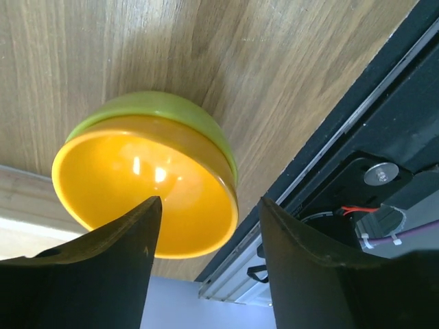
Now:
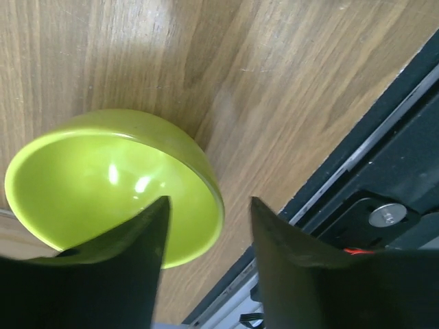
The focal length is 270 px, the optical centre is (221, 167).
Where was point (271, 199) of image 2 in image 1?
[274, 160]
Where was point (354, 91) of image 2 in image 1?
[347, 56]
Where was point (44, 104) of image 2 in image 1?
[70, 77]
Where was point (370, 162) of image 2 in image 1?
[364, 124]
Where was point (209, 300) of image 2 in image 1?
[220, 259]
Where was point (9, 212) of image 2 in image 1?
[42, 176]
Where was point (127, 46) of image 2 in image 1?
[140, 22]
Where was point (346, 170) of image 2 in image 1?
[343, 133]
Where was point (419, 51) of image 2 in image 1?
[407, 16]
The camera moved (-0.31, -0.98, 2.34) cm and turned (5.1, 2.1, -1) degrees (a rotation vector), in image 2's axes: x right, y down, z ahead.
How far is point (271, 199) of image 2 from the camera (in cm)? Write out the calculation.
Same point in image 1: (274, 160)
Lens distortion: small
With the camera's turn undone = (274, 160) rotated by (-5.1, -2.1, 1) degrees = (264, 185)
Shift in y = 185 - 199 = -14 px
Pixels from centre = 185 - 167 = 18 px
Depth = (focal length · move down - pixels from centre · move ahead) / shift = (270 · (-0.98) - 18 · 2.34) / (-14) = (-264.6 - 42.12) / (-14) = -306.72 / (-14) = 21.9 cm
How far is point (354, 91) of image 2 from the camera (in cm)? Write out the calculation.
Same point in image 1: (347, 56)
Lens distortion: small
With the camera's turn undone = (347, 56) rotated by (-5.1, -2.1, 1) degrees = (333, 87)
Shift in x = 333 - 354 = -21 px
Pixels from centre = 333 - 221 = 112 px
Depth = (focal length · move right - pixels from centre · move ahead) / shift = (270 · (-0.31) - 112 · 2.34) / (-21) = (-83.7 - 262.08) / (-21) = -345.78 / (-21) = 16.5 cm
